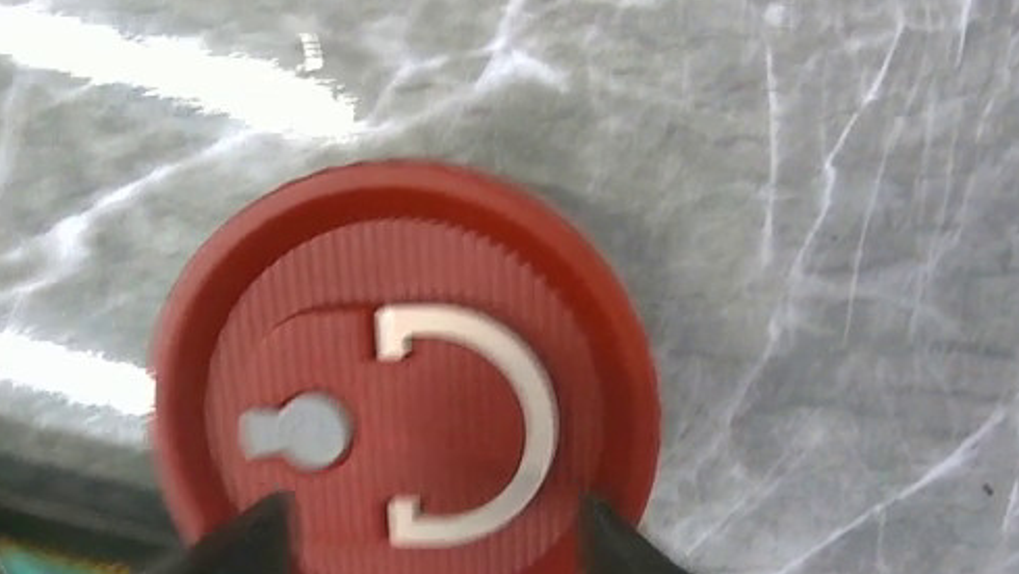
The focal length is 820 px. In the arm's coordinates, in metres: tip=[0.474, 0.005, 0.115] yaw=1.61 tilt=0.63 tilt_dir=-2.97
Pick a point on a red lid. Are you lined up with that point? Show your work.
Red lid: pixel (406, 271)
Where the gripper would land if lowered straight down: (453, 455)
Error right in the picture ≈ -0.010 m
Error up in the picture ≈ 0.040 m
Picture right, in the arm's axes = (cos(yaw), sin(yaw)) = (cos(1.61), sin(1.61)) = (-0.039, 0.999)
Picture up, in the arm's axes = (-sin(yaw), cos(yaw)) = (-0.999, -0.039)
Move = error right × picture right + error up × picture up = -0.010 × (-0.039, 0.999) + 0.040 × (-0.999, -0.039) = (-0.040, -0.012) m
Target = tip + move = (0.474, 0.005) + (-0.040, -0.012) = (0.434, -0.007) m
Length of the move = √((-0.040)² + (-0.012)²) = 0.042 m
Lined up (within 0.02 m)? 0.042 ≥ 0.02, so no
